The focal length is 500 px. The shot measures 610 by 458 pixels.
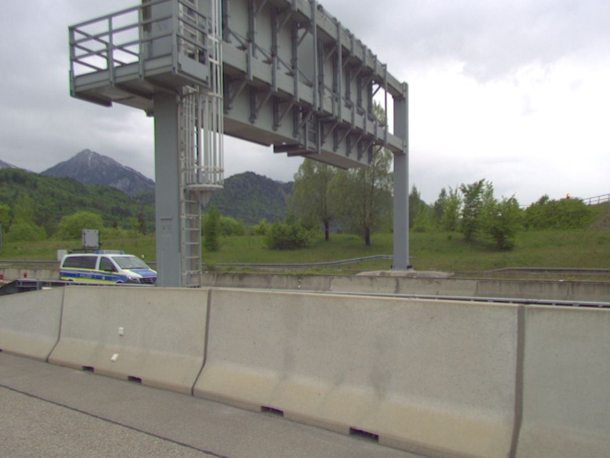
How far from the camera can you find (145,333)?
641 cm

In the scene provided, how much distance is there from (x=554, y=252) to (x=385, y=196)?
18.4 meters

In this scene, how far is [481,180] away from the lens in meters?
51.8

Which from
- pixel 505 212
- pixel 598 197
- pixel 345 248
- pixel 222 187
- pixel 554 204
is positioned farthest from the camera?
pixel 598 197

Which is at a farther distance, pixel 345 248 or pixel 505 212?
pixel 345 248

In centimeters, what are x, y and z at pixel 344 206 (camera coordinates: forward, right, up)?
(5118, 401, 220)

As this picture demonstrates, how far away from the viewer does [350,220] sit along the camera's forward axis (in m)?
54.6

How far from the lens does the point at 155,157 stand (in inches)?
416

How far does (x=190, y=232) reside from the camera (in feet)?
34.5

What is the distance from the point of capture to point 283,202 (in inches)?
2366

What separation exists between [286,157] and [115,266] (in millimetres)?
9260

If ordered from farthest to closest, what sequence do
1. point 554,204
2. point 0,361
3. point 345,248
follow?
point 554,204, point 345,248, point 0,361

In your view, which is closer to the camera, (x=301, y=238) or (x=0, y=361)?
(x=0, y=361)

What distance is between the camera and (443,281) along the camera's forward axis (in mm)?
21708

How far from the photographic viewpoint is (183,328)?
5.94 m

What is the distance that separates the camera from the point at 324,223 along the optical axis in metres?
59.5

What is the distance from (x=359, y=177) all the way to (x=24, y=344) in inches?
1714

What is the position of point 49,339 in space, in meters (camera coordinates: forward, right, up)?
(8.05, -4.03, -1.70)

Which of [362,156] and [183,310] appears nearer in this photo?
[183,310]

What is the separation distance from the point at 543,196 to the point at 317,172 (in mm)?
28520

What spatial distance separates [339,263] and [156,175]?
3214 cm

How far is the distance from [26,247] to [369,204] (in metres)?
55.0

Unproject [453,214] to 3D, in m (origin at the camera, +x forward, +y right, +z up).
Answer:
(61.84, 18.42, 1.72)
